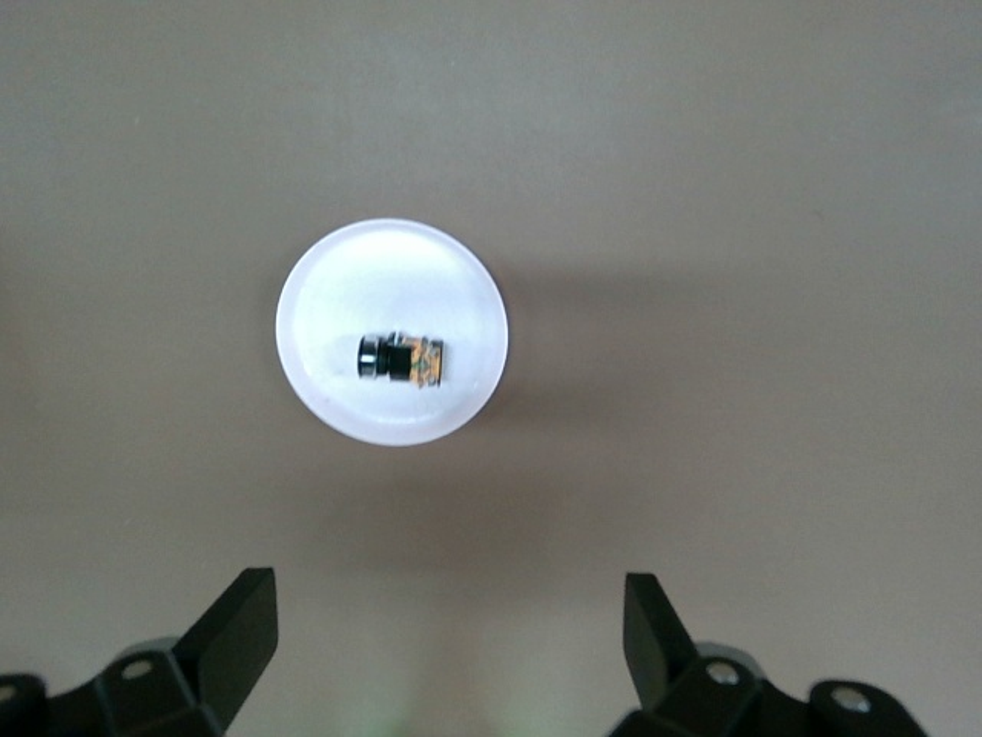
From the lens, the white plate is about 47.7 cm away.
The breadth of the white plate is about 18.5 cm.
